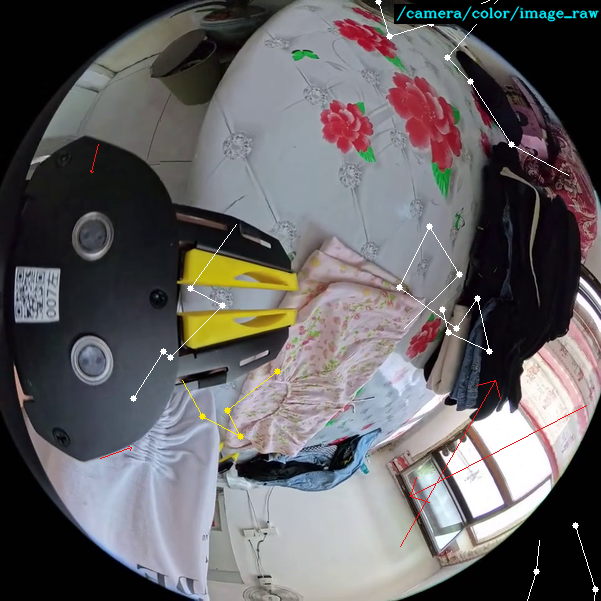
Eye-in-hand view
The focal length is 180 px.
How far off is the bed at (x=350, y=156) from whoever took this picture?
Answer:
Around 167 millimetres.
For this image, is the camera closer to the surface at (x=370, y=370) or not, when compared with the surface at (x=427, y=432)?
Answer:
Yep.
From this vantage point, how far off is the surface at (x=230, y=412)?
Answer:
Around 357 millimetres.
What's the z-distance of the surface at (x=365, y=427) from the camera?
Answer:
Around 727 millimetres.
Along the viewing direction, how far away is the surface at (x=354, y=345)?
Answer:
Around 317 millimetres.
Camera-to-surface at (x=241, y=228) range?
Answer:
Around 79 millimetres.
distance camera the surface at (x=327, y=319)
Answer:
Around 274 millimetres.
